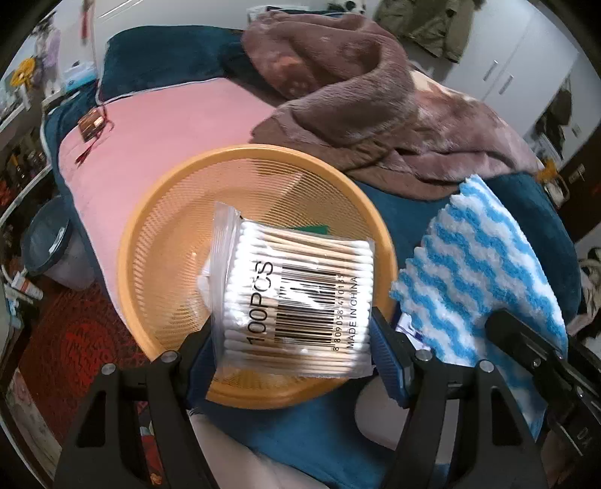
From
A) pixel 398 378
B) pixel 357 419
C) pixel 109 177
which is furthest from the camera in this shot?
pixel 109 177

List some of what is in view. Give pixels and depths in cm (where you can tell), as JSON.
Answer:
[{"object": "orange mesh basket", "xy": [177, 241]}, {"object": "pink sheet", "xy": [162, 132], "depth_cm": 37.8}]

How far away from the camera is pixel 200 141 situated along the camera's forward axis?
1.292ft

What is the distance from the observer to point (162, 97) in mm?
428

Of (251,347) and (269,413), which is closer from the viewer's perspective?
(251,347)

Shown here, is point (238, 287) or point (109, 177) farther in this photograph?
point (109, 177)

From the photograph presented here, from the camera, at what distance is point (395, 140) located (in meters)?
0.396

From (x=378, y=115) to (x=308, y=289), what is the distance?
371mm

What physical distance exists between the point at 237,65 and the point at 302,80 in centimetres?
25.4

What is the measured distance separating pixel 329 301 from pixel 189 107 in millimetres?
574

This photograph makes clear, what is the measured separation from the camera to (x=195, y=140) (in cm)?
39.2

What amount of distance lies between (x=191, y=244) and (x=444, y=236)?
0.280 m

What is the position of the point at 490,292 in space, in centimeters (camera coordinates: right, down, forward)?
(9.7, 2.1, 8.6)

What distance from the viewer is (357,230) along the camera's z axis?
266 millimetres

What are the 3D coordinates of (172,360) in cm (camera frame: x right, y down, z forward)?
(-4.6, 4.0, 6.8)

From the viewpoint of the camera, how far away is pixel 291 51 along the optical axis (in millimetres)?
413

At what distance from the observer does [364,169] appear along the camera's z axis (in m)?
0.439

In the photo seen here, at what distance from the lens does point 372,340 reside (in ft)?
0.322
